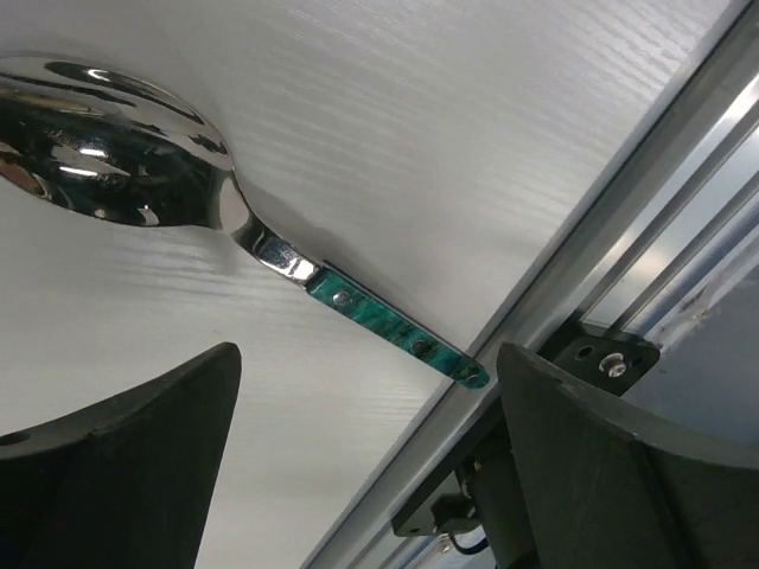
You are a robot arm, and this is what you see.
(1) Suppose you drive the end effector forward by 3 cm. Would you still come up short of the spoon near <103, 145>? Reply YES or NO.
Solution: NO
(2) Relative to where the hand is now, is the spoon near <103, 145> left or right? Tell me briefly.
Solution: That's left.
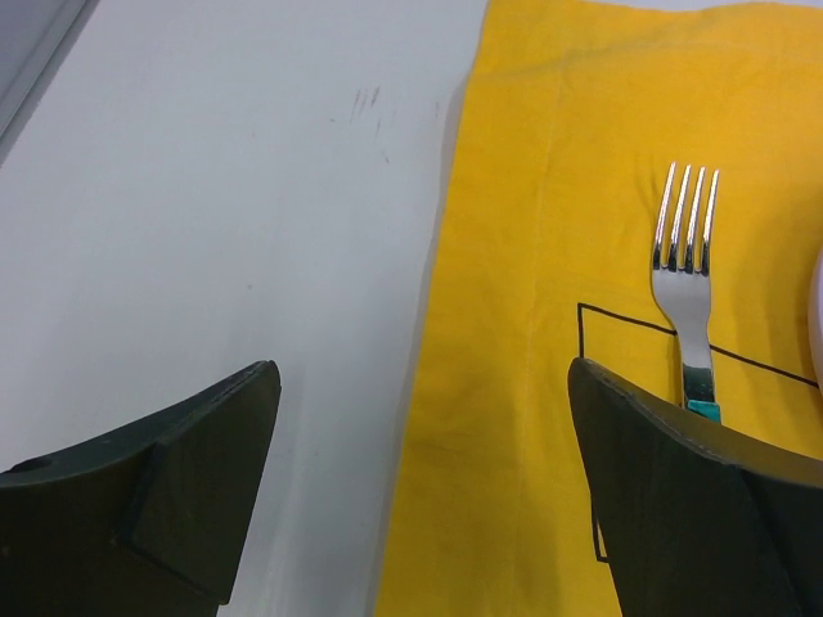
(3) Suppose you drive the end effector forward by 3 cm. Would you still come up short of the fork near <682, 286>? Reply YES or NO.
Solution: YES
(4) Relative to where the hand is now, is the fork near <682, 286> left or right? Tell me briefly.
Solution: That's right.
